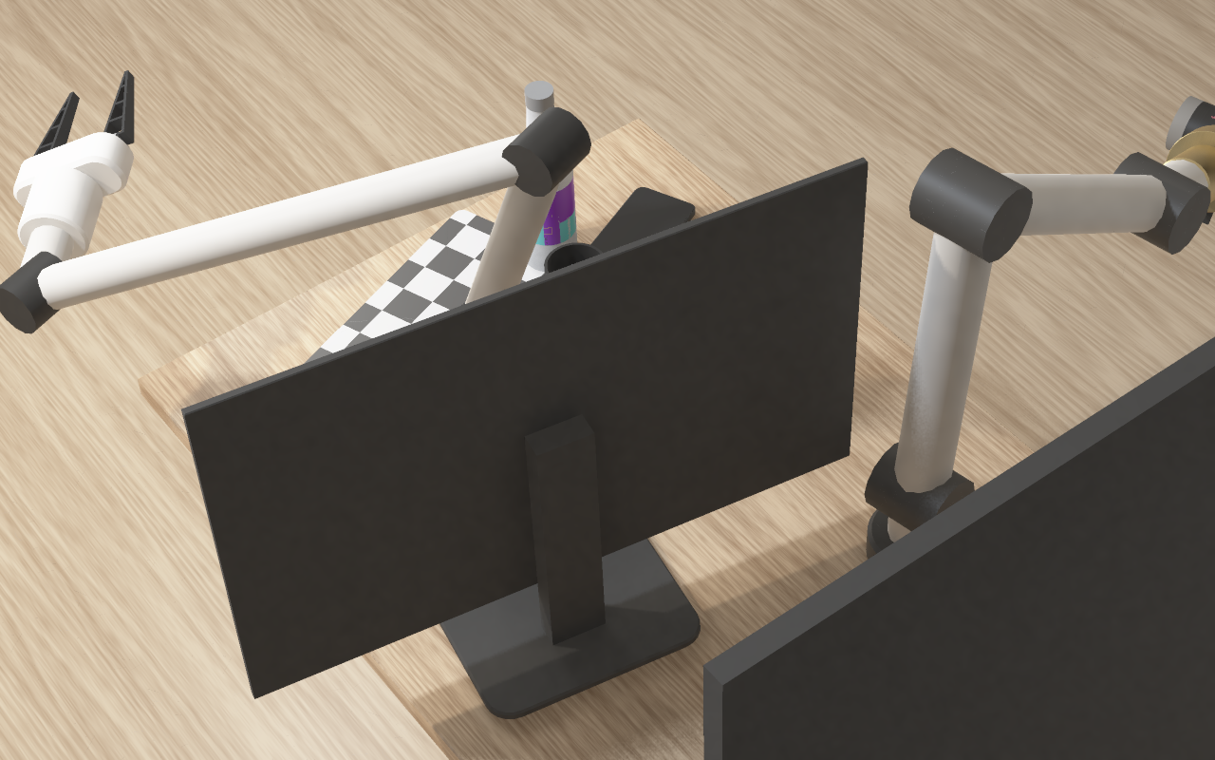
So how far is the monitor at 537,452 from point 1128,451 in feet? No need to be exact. That's roughly 2 ft.
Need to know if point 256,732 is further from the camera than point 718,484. Yes
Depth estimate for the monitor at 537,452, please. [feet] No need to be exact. Looks like 7 ft.
